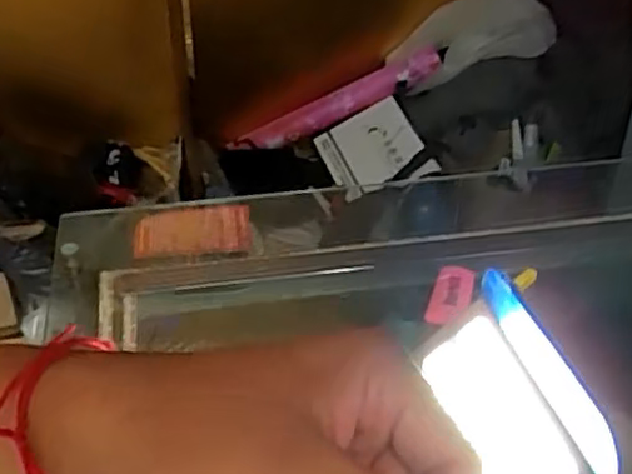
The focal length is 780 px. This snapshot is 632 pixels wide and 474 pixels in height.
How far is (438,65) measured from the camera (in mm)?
2054

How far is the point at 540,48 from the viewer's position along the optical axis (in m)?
1.92

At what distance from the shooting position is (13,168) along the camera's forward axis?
1821mm

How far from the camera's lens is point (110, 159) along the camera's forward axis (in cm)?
199.7

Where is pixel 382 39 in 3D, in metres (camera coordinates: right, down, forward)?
(0.197, -0.588, 2.328)

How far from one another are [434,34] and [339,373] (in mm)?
1965

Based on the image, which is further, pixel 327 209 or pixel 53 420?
pixel 327 209

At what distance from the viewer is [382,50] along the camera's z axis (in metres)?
2.33

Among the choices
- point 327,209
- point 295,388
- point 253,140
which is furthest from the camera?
point 253,140

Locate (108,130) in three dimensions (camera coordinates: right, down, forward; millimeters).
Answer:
(-620, -317, 2296)

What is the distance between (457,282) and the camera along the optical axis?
0.80m

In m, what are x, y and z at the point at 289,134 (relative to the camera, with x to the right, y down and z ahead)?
(-0.073, -0.283, 2.145)

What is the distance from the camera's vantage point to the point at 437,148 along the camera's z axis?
2046 mm

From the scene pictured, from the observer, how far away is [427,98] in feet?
6.82

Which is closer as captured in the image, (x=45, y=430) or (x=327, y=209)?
(x=45, y=430)

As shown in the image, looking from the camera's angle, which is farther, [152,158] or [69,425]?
[152,158]

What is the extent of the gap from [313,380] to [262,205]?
65.58 inches

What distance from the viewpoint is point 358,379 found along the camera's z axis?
25.2 centimetres

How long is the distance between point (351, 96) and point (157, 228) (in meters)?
1.28

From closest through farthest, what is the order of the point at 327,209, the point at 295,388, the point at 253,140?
the point at 295,388, the point at 327,209, the point at 253,140

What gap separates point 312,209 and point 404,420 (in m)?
1.67

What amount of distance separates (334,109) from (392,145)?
19.7 centimetres

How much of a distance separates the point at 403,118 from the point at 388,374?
193.4 cm
